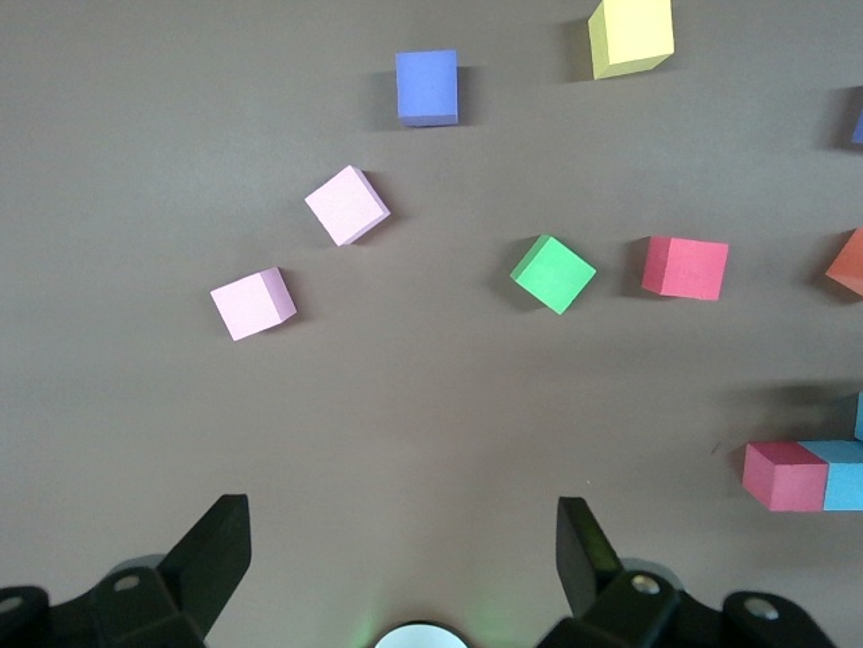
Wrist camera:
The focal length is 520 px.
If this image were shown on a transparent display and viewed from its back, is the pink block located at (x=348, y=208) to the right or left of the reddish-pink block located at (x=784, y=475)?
right
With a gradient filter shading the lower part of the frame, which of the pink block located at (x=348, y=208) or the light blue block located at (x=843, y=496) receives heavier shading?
the light blue block
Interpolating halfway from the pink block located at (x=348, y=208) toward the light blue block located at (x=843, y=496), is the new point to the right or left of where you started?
right
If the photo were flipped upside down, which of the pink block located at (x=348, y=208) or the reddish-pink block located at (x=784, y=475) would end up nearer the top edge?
the reddish-pink block
